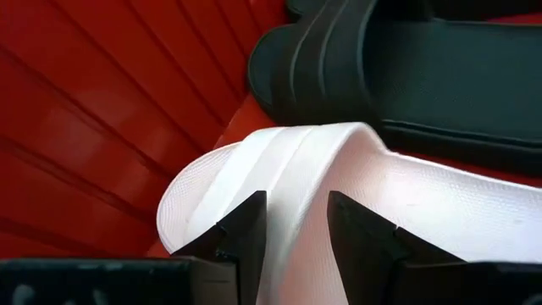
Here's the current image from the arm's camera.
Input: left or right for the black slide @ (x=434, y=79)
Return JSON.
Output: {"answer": "right"}
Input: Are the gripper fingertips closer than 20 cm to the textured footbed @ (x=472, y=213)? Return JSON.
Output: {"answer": true}
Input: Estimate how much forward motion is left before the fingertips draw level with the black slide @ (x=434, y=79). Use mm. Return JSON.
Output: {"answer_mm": 74}
